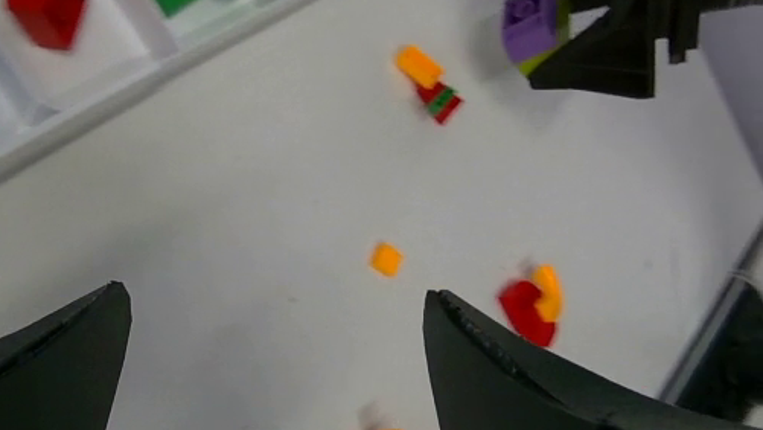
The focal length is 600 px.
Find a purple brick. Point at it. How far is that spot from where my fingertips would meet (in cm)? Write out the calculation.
Where the fingertips would meet: pixel (274, 298), depth ≈ 14.9 cm
Purple brick: pixel (532, 9), depth ≈ 40.1 cm
Forward = object depth - fingertip depth = 40.1 - 14.9 = 25.2 cm
Right of the fingertips ≈ 16.5 cm
Down from the fingertips ≈ -16.5 cm
Distance = sqrt(forward^2 + right^2 + down^2) = sqrt(25.2^2 + 16.5^2 + (-16.5)^2) = 34.3 cm
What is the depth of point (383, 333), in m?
0.388
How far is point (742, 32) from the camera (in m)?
0.663
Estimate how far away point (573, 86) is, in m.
0.403
